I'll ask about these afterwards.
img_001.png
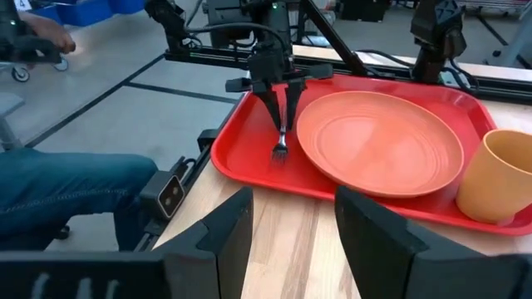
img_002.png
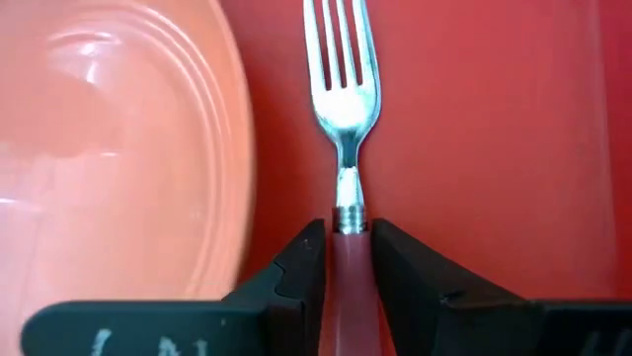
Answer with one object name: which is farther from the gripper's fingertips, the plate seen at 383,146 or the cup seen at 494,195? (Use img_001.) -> plate
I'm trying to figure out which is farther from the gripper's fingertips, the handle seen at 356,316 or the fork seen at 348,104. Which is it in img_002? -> fork
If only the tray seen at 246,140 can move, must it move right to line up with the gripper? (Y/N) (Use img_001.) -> Y
